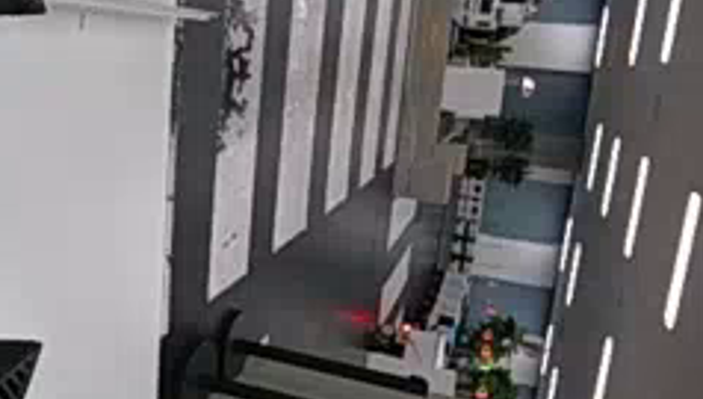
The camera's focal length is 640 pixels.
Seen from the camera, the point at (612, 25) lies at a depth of 1268.3 centimetres.
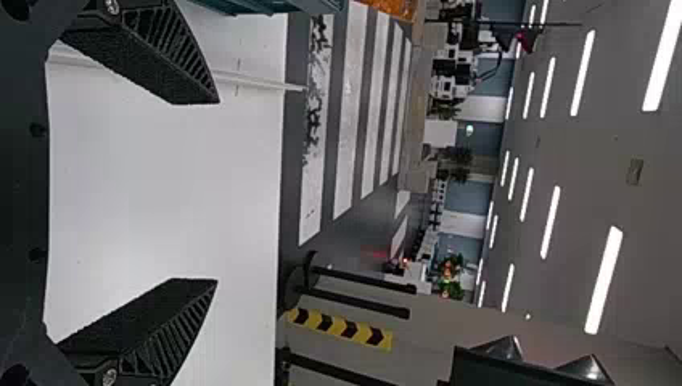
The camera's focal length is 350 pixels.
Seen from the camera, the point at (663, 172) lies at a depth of 288.3 centimetres.
